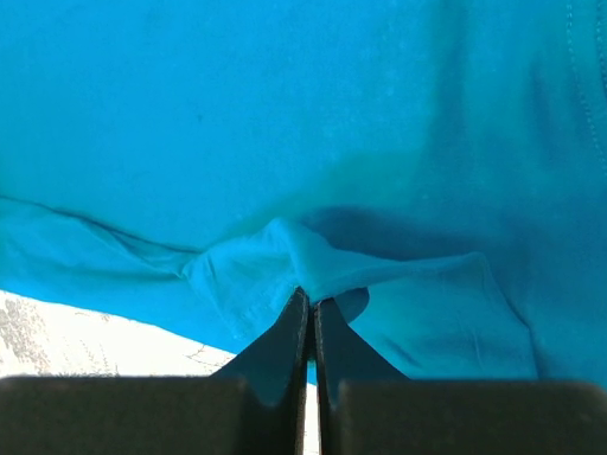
Could you figure out which of pixel (481, 341) and pixel (134, 306) is farther away?
Pixel (134, 306)

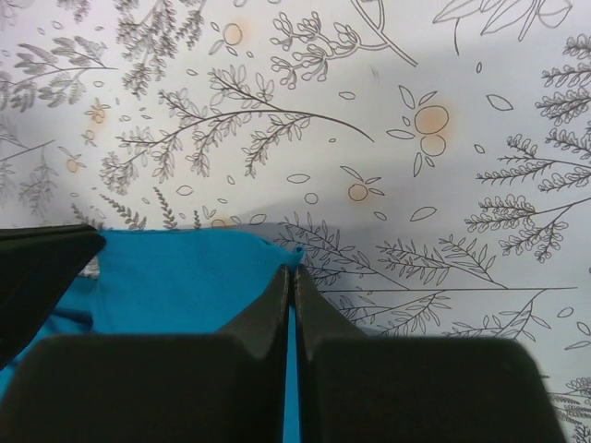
Could you figure out which of pixel (154, 283) and pixel (252, 414) is farther away?
Pixel (154, 283)

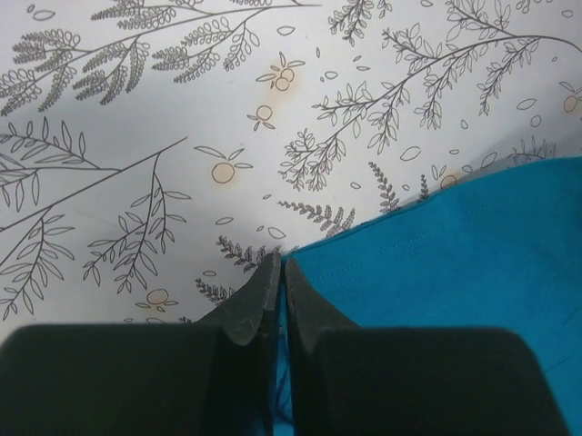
Could you figure out which of pixel (189, 169) and pixel (526, 117) is farther away?
Pixel (526, 117)

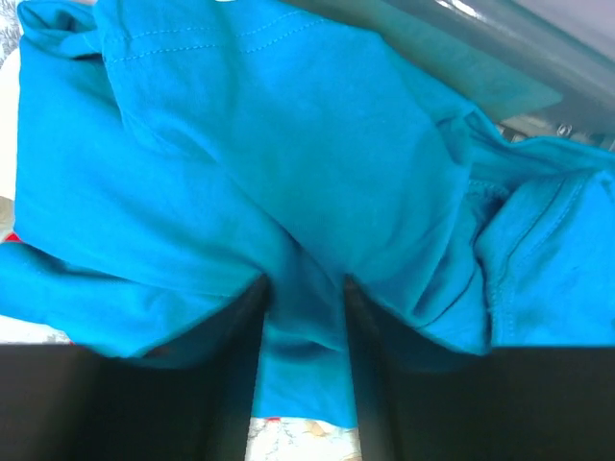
Could you figure out which of pixel (561, 325) and pixel (354, 310) is farther away?
Pixel (561, 325)

